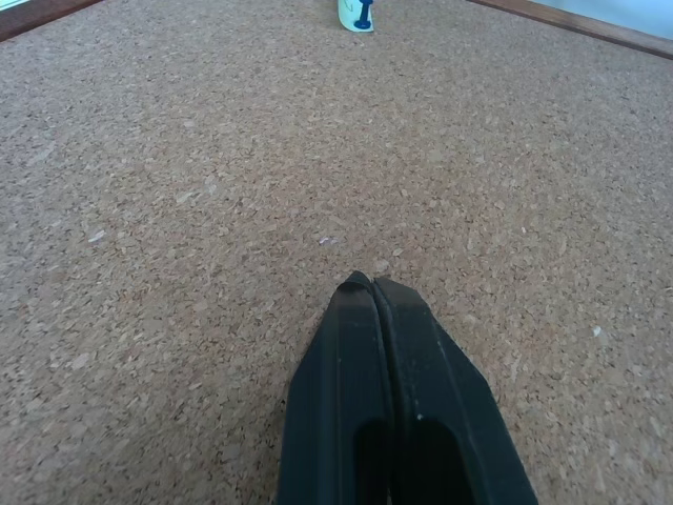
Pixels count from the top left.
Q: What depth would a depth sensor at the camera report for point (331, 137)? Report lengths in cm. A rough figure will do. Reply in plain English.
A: Approximately 15 cm.
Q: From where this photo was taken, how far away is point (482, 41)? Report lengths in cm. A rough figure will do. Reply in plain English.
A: Roughly 20 cm.
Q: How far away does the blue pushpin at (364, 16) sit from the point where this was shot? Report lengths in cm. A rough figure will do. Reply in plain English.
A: It's about 19 cm away.
